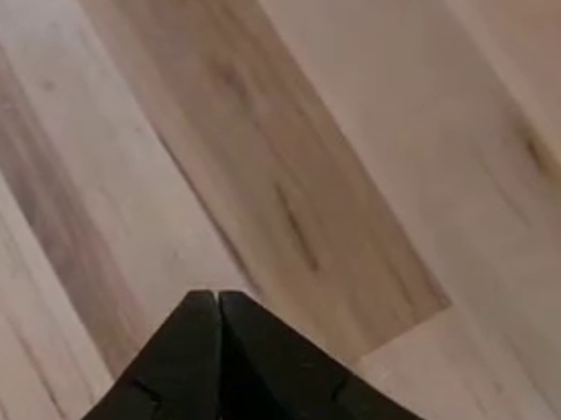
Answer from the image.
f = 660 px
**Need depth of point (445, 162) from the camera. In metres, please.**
0.19

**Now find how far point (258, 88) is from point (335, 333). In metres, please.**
0.07

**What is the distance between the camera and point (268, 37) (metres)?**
0.19

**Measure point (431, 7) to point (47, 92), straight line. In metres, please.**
0.11

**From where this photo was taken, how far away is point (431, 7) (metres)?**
0.19

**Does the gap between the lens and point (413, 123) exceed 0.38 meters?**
nope

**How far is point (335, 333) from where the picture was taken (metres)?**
0.18

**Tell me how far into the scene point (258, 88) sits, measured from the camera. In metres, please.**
0.19

